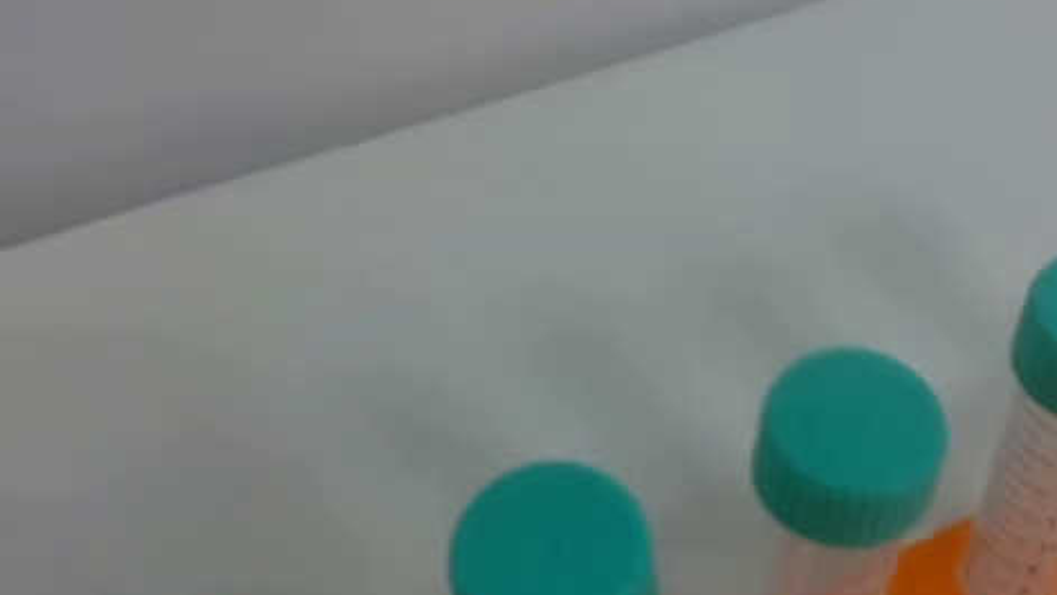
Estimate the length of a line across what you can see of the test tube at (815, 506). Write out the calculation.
Physical span: about 1.6 cm
Edges: (754, 485), (900, 536)
Span in pixels = sqrt((900 - 754)^2 + (536 - 485)^2) = 155 px
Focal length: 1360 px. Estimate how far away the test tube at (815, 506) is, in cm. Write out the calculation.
Distance = focal length * physical span / span in pixels = 1360 * 1.6 / 155 = 14.0 cm
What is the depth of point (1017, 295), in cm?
30.8
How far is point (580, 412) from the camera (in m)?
0.28
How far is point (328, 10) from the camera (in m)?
0.30
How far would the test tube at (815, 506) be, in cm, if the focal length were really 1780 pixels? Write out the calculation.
Distance = focal length * physical span / span in pixels = 1780 * 1.6 / 155 = 18.4 cm
